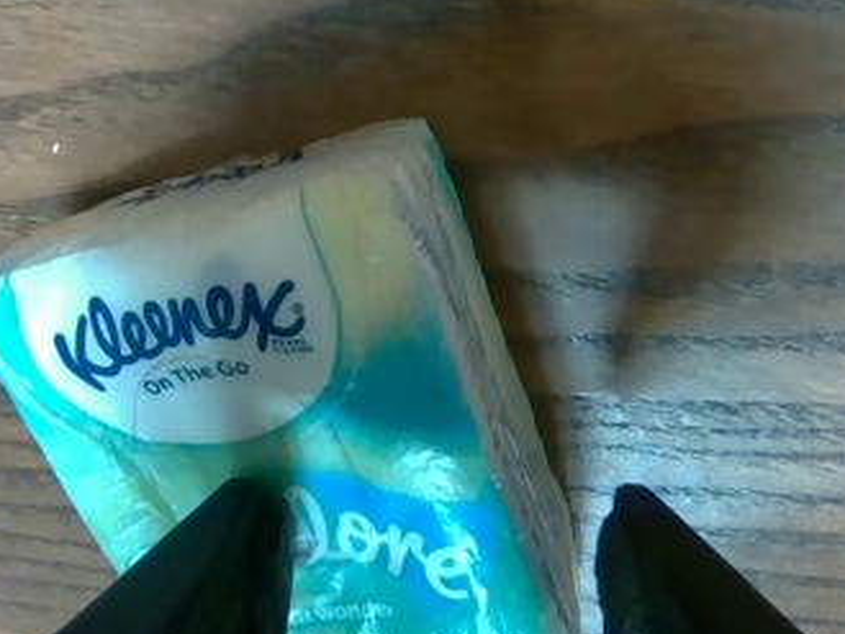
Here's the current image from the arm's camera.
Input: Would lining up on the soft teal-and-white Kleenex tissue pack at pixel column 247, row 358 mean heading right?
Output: No.
